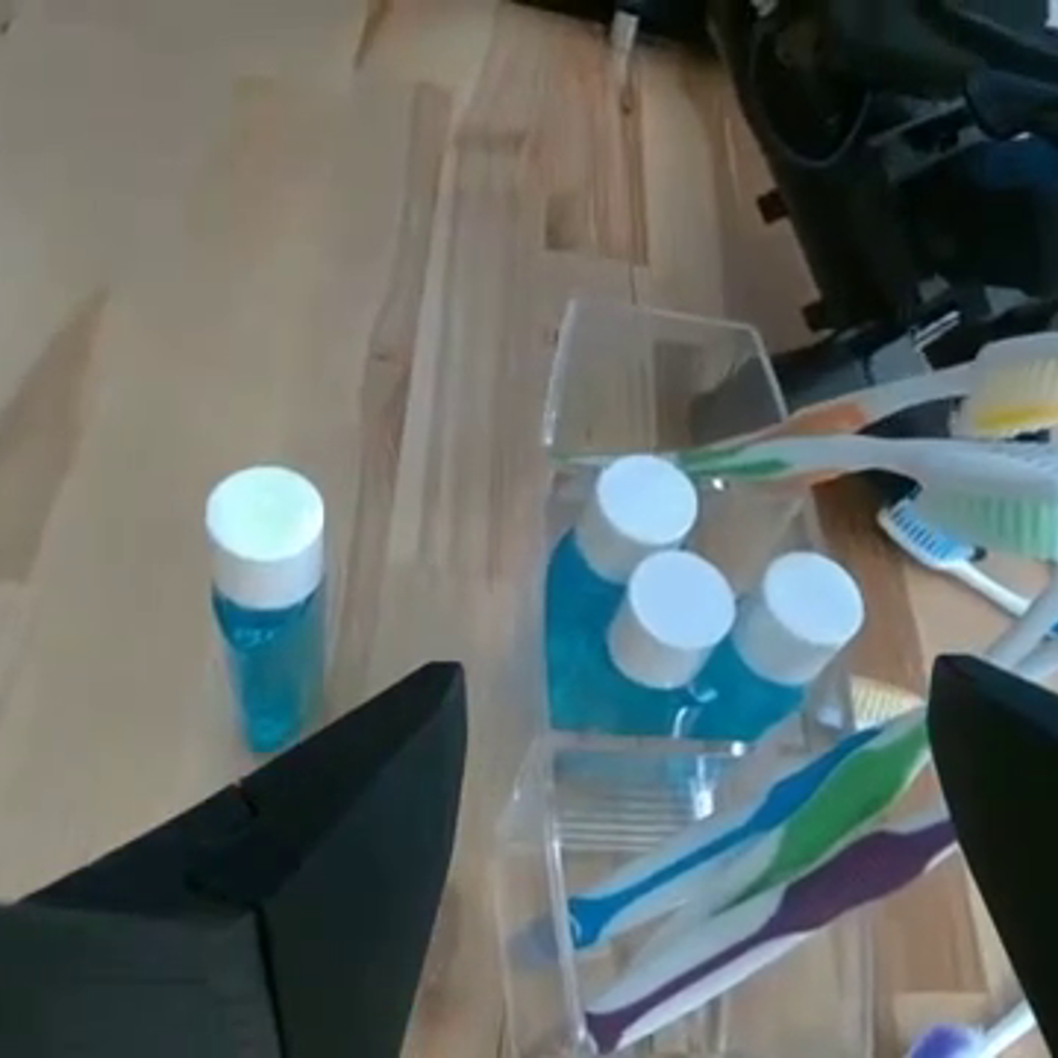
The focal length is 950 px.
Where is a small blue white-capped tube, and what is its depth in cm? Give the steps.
Pixel: (263, 504)
Edges: (215, 609), (324, 606)
Span in pixels = sqrt((324 - 215)^2 + (609 - 606)^2) = 109 px
True span ≈ 2.2 cm
Depth = focal length * true span / span in pixels = 950 * 2.2 / 109 = 19.2 cm
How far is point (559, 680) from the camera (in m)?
0.198
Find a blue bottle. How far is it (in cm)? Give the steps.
Pixel: (636, 524)
Edges: (550, 692), (658, 460)
Span in pixels = sqrt((658 - 550)^2 + (692 - 460)^2) = 256 px
True span ≈ 5.4 cm
Depth = focal length * true span / span in pixels = 950 * 5.4 / 256 = 20.0 cm
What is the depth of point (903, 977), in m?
0.255
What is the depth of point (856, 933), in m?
0.258
